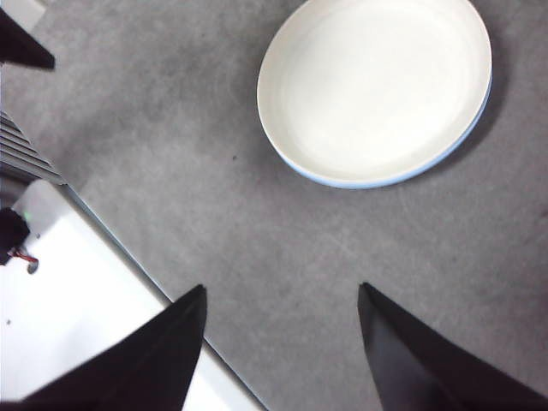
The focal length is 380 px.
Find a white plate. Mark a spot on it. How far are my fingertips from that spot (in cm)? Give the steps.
Where the fingertips would meet: pixel (283, 296), depth ≈ 12.3 cm
White plate: pixel (373, 87), depth ≈ 35.9 cm
Ahead = object depth - fingertip depth = 35.9 - 12.3 = 23.6 cm
Right of the fingertips ≈ 8.5 cm
Down from the fingertips ≈ -13.8 cm
Straight-line distance = sqrt(ahead^2 + right^2 + down^2) = sqrt(23.6^2 + 8.5^2 + (-13.8)^2) = 28.6 cm
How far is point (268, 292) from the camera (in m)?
0.347
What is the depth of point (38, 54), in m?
0.244
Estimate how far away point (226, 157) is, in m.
0.408
